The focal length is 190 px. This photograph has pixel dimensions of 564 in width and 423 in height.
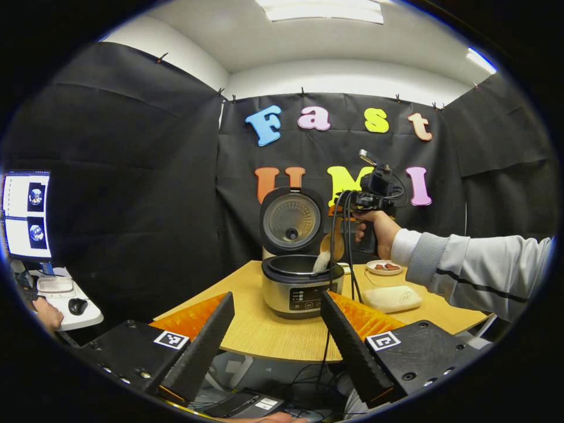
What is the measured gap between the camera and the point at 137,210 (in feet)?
2.344

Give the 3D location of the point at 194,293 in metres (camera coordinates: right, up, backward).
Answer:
(-0.532, -0.564, -0.947)

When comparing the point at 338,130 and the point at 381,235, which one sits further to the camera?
the point at 338,130

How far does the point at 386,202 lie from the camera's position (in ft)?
0.988

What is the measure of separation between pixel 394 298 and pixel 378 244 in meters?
0.308

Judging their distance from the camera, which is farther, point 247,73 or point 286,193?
point 247,73

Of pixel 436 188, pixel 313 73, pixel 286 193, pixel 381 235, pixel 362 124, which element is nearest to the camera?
pixel 381 235

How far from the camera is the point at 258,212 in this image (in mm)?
1122

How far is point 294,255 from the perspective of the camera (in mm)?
540

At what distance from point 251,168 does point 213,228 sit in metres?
0.502

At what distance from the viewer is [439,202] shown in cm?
85.9

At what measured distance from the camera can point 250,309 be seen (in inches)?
17.60

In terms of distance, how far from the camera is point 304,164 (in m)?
1.109

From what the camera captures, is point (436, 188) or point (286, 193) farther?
point (436, 188)

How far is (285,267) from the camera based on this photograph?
511 millimetres

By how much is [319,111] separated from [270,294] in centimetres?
128.1

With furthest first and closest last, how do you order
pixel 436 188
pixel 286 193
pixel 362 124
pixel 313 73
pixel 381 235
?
1. pixel 313 73
2. pixel 362 124
3. pixel 436 188
4. pixel 286 193
5. pixel 381 235

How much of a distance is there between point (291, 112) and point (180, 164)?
84.8 centimetres

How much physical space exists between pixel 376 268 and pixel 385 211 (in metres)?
0.570

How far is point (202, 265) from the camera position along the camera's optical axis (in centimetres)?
103.8

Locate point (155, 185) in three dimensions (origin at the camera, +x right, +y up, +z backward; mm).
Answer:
(-661, 156, -806)

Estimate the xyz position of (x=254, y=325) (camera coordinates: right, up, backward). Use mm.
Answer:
(-67, -308, -364)

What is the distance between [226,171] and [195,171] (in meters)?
0.215
